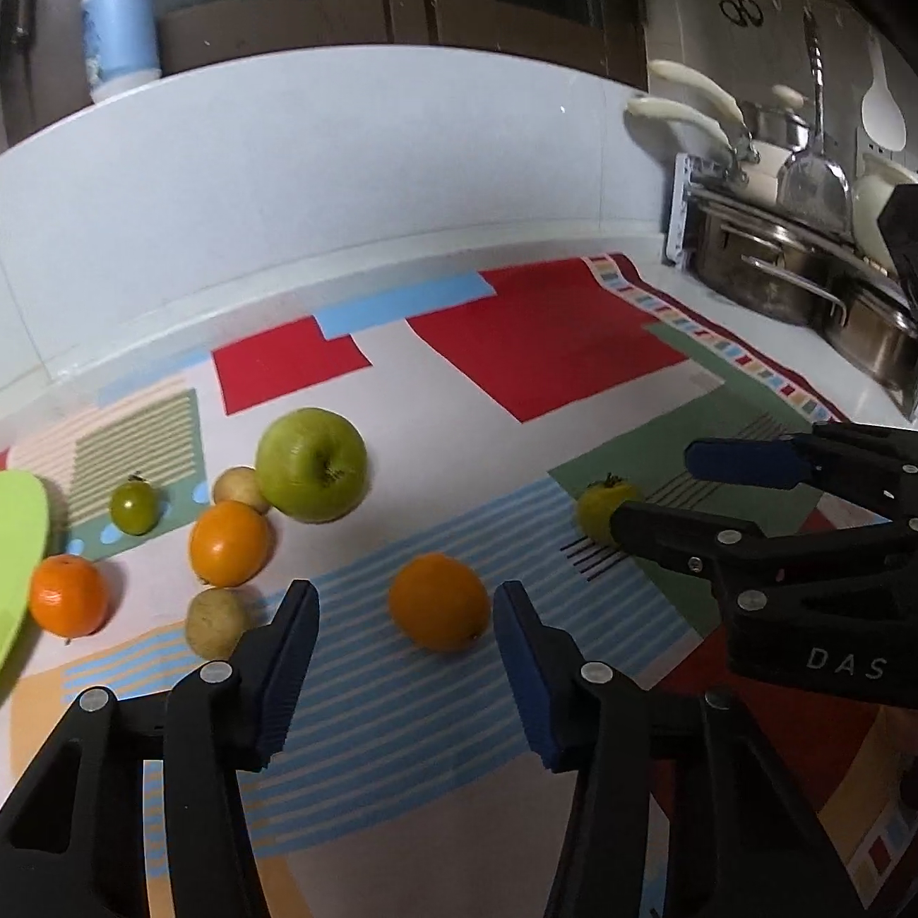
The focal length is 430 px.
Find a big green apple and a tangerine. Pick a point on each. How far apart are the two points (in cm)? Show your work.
Big green apple: pixel (310, 463), depth ≈ 16.8 cm
Tangerine: pixel (66, 585), depth ≈ 13.8 cm
Gap in the image plane ≈ 11.7 cm
Depth gap = 16.8 − 13.8 = 3.0 cm
Total distance = √(gap in the image plane² + depth gap²) = √(11.7² + 3.0²) = 12.1 cm
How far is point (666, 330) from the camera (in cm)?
30.9
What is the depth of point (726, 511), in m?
0.17
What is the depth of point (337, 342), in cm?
30.9
